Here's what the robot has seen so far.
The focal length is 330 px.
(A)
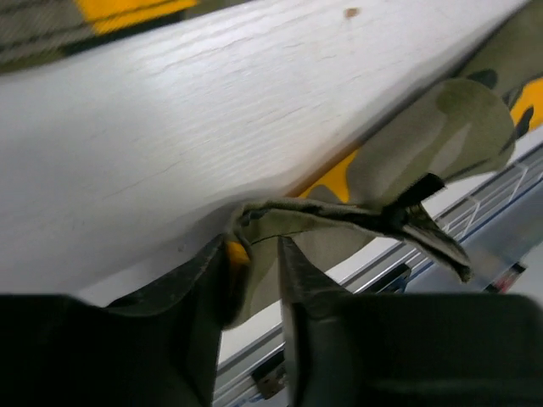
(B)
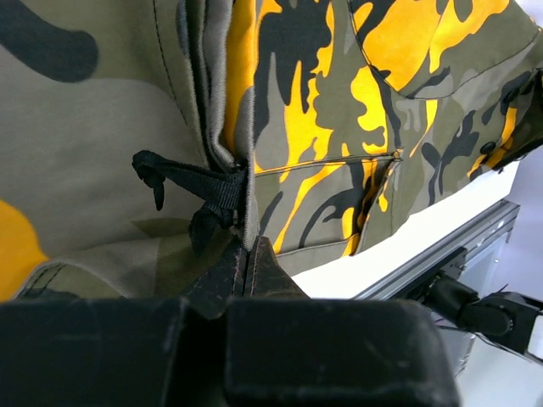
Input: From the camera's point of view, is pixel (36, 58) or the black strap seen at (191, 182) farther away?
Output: pixel (36, 58)
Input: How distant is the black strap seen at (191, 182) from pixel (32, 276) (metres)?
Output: around 0.119 m
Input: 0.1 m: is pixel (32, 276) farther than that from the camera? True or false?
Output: true
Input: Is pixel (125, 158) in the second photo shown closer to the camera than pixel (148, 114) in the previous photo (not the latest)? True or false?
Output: false
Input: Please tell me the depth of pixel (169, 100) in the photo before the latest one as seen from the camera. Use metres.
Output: around 0.110 m
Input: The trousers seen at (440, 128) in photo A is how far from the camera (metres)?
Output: around 0.163 m
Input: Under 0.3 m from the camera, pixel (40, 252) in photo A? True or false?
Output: true
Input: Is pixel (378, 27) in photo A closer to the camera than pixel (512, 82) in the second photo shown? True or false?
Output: true
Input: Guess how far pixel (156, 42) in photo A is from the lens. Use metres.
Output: around 0.097 m
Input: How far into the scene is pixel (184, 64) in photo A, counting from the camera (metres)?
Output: around 0.105 m
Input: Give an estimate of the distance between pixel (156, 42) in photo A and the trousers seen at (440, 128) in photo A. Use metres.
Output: around 0.136 m
